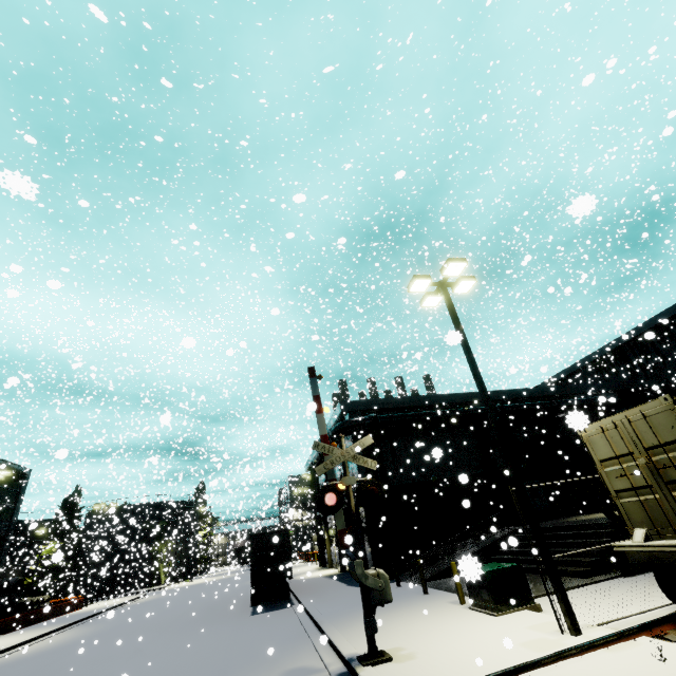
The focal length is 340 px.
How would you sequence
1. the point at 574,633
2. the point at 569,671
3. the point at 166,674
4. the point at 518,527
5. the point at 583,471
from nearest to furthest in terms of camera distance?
the point at 569,671
the point at 574,633
the point at 166,674
the point at 518,527
the point at 583,471

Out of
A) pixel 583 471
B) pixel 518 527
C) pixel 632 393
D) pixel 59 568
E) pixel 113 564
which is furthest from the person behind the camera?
pixel 59 568

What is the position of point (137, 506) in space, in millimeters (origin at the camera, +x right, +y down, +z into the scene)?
(-33348, 28068, 56312)

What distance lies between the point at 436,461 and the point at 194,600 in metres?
23.6

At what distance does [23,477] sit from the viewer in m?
38.1

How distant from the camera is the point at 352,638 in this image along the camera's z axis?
969 centimetres

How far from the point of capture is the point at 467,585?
10.8 metres

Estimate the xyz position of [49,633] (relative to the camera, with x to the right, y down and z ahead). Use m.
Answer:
(-18.71, 19.12, 21.89)

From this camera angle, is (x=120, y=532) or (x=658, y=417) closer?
(x=658, y=417)

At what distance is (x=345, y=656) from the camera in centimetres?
827

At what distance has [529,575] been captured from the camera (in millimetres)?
14516

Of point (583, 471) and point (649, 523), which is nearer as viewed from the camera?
point (649, 523)

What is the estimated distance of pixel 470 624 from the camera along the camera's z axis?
30.0 ft

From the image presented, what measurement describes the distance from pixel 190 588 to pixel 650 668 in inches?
1910

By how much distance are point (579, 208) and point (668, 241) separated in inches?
677

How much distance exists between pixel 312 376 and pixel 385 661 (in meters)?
7.19

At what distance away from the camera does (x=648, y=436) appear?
7.58 meters

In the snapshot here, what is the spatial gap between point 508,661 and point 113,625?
26380 millimetres

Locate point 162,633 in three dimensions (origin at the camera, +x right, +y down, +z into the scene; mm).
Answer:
(-8683, 14575, 16688)

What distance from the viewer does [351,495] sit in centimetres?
940

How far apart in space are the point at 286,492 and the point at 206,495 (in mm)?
70928

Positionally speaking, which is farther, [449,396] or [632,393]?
[632,393]

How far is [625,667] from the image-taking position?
18.5 ft
